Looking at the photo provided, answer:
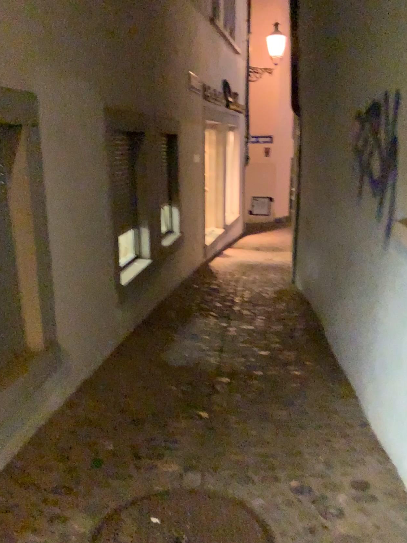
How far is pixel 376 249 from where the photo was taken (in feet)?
9.72

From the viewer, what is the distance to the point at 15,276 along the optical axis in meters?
2.51

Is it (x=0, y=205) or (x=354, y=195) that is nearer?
(x=0, y=205)

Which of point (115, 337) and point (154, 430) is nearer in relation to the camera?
point (154, 430)

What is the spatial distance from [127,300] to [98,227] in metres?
0.85

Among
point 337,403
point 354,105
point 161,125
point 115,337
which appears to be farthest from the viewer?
point 161,125

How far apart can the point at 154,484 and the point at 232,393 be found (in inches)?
41.0

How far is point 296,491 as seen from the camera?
2.29 m

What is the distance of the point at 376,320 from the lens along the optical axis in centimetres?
292

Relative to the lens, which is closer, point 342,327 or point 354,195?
point 354,195

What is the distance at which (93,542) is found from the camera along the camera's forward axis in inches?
77.2

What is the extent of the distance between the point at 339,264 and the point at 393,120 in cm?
168

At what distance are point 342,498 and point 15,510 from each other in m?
1.36

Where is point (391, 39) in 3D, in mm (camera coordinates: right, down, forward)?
(976, -1204, 2679)

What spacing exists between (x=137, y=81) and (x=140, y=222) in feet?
3.72

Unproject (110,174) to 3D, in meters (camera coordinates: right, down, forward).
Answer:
(-0.65, -0.68, 3.61)

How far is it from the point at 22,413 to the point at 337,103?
3.31 meters

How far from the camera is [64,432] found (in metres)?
2.73

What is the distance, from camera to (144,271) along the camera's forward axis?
14.8 feet

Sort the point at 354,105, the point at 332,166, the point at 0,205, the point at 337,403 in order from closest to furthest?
the point at 0,205, the point at 337,403, the point at 354,105, the point at 332,166

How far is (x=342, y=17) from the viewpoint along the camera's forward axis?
3.82 meters

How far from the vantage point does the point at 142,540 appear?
199 centimetres

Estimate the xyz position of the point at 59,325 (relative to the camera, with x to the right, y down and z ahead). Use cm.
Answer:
(-80, 30, 286)
